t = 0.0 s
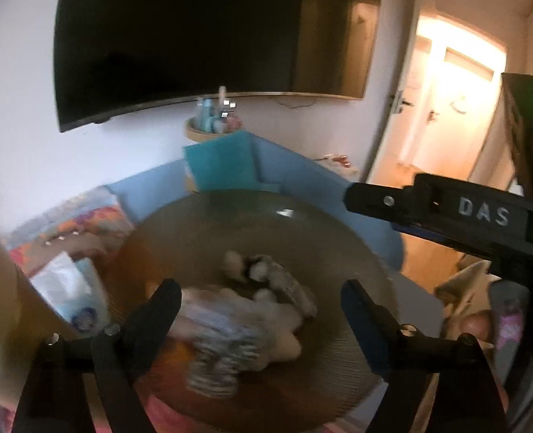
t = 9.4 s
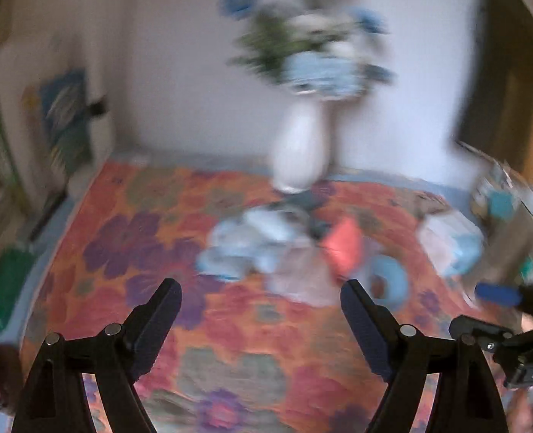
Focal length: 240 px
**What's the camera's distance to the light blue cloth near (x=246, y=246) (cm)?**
Close to 22.2 centimeters.

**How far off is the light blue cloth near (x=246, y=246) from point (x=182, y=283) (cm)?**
My estimate is 8.1 centimeters.

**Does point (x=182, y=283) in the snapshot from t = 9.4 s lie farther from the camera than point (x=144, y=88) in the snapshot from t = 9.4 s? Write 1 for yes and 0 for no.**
0

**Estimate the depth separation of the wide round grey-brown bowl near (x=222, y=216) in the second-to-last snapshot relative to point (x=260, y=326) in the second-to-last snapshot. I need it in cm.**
About 9.9 centimeters further away.

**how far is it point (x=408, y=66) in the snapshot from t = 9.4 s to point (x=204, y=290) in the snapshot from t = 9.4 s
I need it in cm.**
Roughly 54.4 centimeters in a straight line.

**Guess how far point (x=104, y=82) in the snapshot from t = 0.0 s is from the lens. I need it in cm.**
About 21.3 centimeters from the camera.

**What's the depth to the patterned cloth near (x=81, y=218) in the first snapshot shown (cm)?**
29.2 centimeters.

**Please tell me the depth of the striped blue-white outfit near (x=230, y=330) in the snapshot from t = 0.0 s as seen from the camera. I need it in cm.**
Around 18.1 centimeters.

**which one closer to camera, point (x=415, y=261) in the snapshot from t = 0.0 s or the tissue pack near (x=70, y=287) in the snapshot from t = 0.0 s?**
The closer one is the tissue pack near (x=70, y=287) in the snapshot from t = 0.0 s.

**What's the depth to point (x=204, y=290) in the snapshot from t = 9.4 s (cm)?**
22.7 centimeters, roughly.

